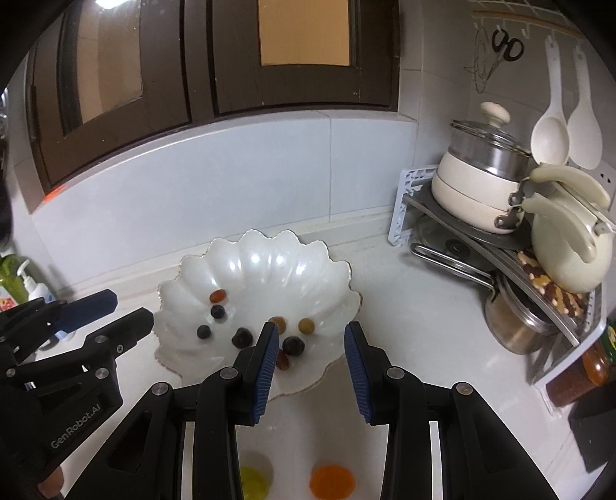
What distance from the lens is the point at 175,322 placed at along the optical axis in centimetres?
29.5

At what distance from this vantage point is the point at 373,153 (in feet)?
1.268

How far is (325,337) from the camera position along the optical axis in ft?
0.960

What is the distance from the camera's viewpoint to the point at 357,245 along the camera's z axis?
47.6cm

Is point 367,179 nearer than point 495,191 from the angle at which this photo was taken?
No

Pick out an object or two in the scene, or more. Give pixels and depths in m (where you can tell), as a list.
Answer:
- orange fruit (332,482)
- yellow fruit (254,481)
- white scalloped dish (270,254): 0.395 m
- corner rack (511,268): 0.233 m

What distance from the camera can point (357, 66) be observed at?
0.324m

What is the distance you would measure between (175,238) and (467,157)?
480mm

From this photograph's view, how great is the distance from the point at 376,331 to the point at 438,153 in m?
0.399

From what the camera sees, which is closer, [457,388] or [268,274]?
[457,388]

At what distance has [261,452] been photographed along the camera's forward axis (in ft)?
0.662

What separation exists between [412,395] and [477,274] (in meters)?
0.348

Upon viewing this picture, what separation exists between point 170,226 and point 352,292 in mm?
307

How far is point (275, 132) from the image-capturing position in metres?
0.311

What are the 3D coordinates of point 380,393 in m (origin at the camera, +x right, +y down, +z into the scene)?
(0.023, 0.042, 0.067)

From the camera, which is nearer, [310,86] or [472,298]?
[310,86]

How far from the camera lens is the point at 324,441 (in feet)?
0.700

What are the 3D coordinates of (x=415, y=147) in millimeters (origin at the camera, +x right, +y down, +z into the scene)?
(207, -234, 400)
